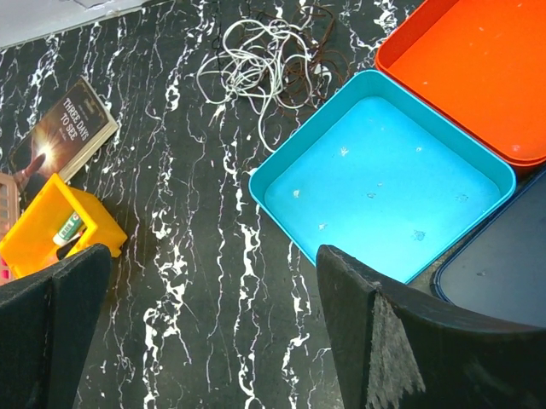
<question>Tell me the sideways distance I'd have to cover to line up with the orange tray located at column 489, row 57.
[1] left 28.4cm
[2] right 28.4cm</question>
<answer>2</answer>
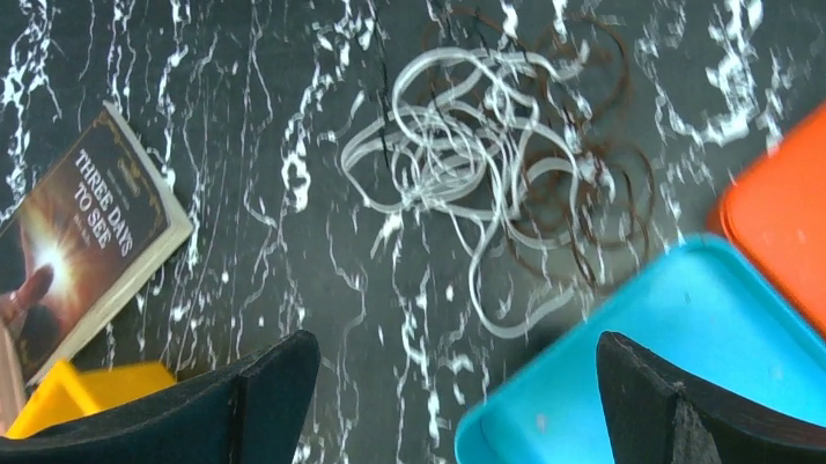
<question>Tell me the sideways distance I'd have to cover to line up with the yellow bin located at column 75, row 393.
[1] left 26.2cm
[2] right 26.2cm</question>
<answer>1</answer>
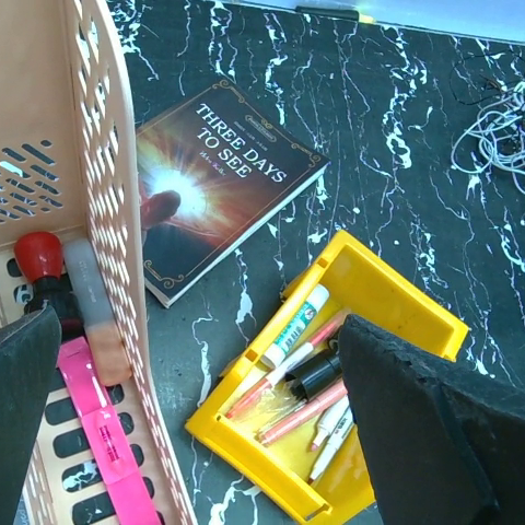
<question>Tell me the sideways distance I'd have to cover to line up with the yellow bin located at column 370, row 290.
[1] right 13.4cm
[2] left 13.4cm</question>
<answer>1</answer>
